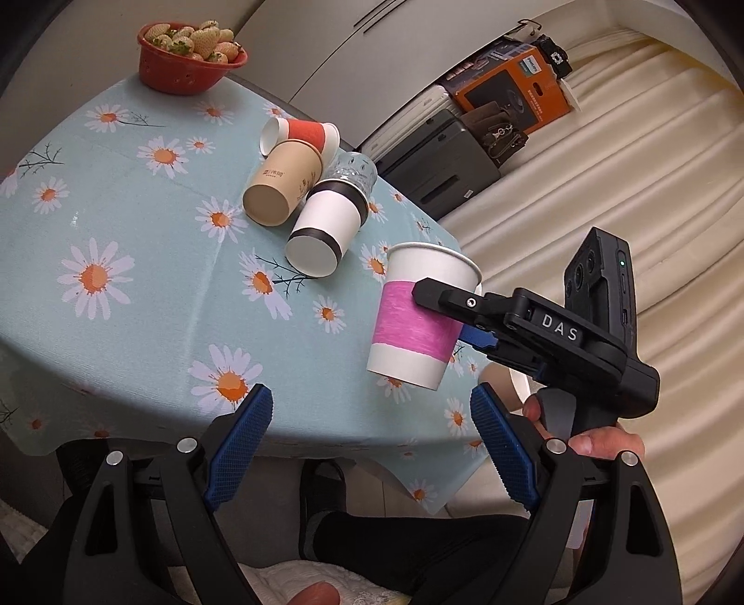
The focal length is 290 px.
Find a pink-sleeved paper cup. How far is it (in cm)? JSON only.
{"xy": [414, 341], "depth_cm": 18.0}
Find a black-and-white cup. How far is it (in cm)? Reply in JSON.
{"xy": [337, 211], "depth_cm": 27.0}
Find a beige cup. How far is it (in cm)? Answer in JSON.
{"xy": [293, 166], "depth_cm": 25.3}
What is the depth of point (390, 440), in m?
0.275
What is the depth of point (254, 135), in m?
0.322
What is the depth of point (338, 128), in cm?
141.6
